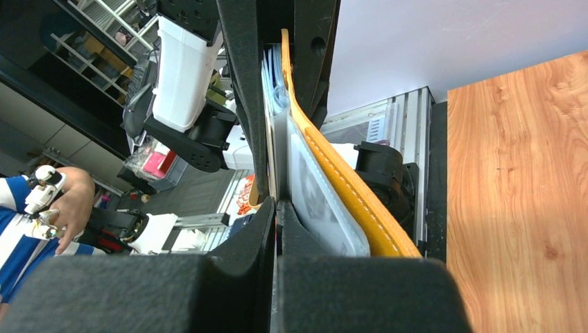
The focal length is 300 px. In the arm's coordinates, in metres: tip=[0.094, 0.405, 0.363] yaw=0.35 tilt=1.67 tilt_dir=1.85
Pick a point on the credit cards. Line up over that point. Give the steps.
Credit cards: at (315, 188)
Spot straight below the gripper: below the image
Gap right in the image ≈ 0.034 m
Gap up in the image ≈ -0.026 m (measured in the arm's xy plane; from this camera angle, the point appears above the landing spot)
Image right, in the arm's axes = (cos(yaw), sin(yaw)) = (cos(0.35), sin(0.35)) = (0.939, 0.343)
Image up, in the arm's axes = (-sin(yaw), cos(yaw)) = (-0.343, 0.939)
Move = gap right × image right + gap up × image up = 0.034 × (0.939, 0.343) + (-0.026) × (-0.343, 0.939) = (0.041, -0.013) m
New position = tip + move = (0.094, 0.405) + (0.041, -0.013) = (0.135, 0.392) m
Length of the move = √(0.041² + (-0.013)²) = 0.043 m
Lined up before moving (within 0.02 m)? 0.043 ≥ 0.02, so no
